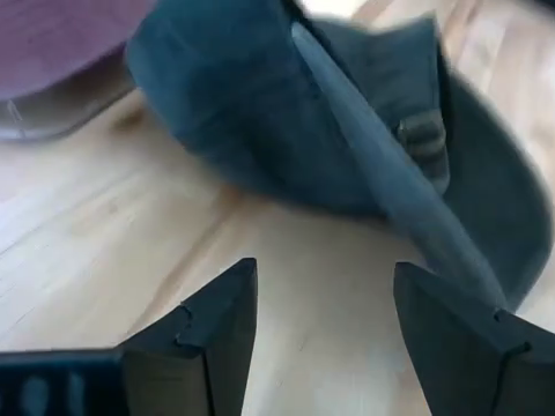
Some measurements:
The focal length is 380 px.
Estimate depth: pixel (22, 347). Roughly is fine. Spell it out.

one hundred thirty-one millimetres

Estimate depth: pixel (161, 240). Roughly is fine. Spell it out.

one hundred sixty-four millimetres

Estimate depth: pixel (261, 362). Roughly is fine. Spell it out.

one hundred forty-six millimetres

Estimate depth: pixel (72, 289). Roughly is fine. Spell it out.

one hundred forty-five millimetres

Estimate depth: pixel (211, 201). Roughly is fine. Spell it out.

one hundred eighty-one millimetres

Estimate depth: pixel (343, 279). Roughly is fine. Spell it out.

one hundred seventy-four millimetres

Estimate the distance from the camera to pixel (82, 250). Roughly is fine. Spell it out.

one hundred fifty-four millimetres

